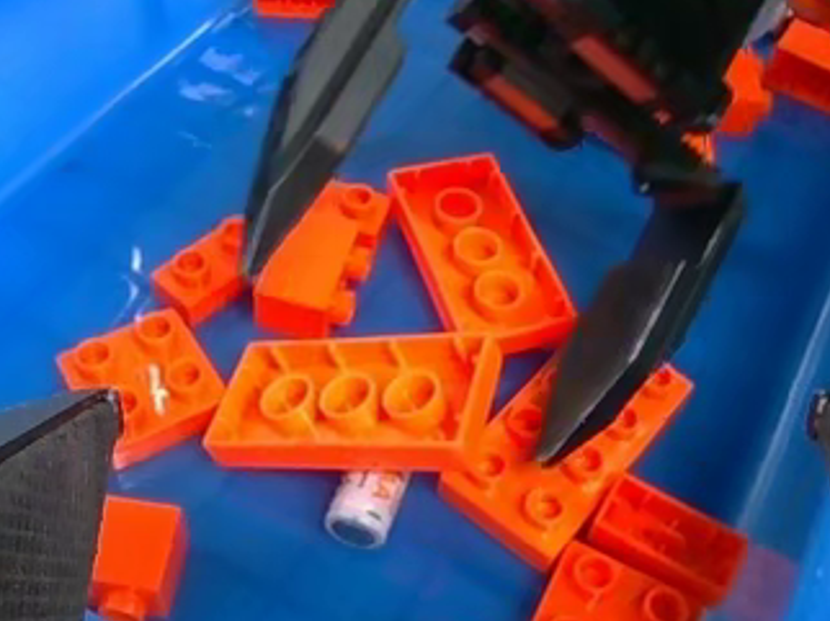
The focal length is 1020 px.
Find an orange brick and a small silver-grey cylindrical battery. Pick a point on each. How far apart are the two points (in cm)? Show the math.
Orange brick: at (161, 374), depth ≈ 22.4 cm
Small silver-grey cylindrical battery: at (362, 511), depth ≈ 20.5 cm
Gap in the image plane ≈ 5.2 cm
Depth gap = 22.4 - 20.5 = 1.9 cm
Distance = sqrt(gap in the image plane^2 + depth gap^2) = sqrt(5.2^2 + 1.9^2) = 5.5 cm
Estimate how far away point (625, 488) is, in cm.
20.9
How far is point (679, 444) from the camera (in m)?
0.231
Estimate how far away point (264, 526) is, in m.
0.211
